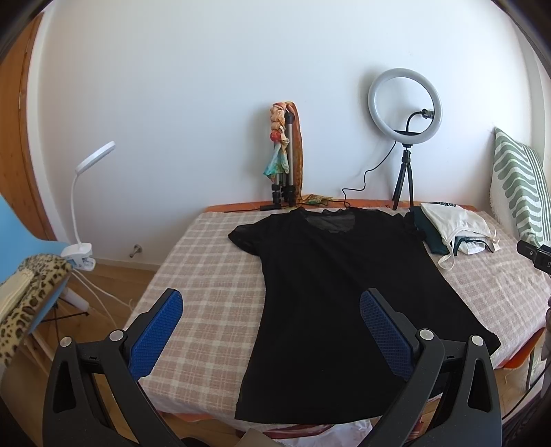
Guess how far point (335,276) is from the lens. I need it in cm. 37.4 centimeters
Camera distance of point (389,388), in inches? 7.1 inches
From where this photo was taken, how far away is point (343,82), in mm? 517 millimeters
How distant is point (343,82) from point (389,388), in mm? 744 millimeters
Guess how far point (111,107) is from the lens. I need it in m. 0.578 meters
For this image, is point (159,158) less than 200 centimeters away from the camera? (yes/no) yes
